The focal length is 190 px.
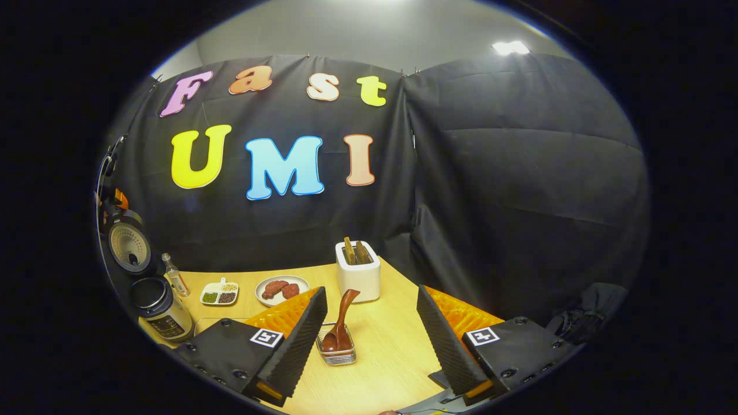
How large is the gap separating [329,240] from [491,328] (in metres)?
0.88

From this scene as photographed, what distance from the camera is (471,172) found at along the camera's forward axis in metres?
0.76

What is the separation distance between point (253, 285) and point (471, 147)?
3.816ft

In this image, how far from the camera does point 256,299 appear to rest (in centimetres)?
47.9

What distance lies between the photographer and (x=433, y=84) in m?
0.88

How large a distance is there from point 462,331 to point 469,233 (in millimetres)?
842

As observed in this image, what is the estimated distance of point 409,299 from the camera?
0.53 metres

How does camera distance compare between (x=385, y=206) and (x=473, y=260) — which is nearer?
(x=473, y=260)

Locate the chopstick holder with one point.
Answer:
(337,353)

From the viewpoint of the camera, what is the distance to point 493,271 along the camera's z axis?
25.95 inches

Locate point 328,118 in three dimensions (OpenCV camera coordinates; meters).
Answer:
(-0.207, -0.515, 0.838)

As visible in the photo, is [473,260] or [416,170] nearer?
[473,260]

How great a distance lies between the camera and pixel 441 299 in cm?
10.8

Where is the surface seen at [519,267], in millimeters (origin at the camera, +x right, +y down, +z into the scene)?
(632, 283, 555)

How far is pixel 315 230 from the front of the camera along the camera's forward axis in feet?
2.79

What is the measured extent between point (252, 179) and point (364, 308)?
71.8 centimetres

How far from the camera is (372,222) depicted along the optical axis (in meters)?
1.01

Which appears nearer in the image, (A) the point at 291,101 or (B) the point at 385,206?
(A) the point at 291,101
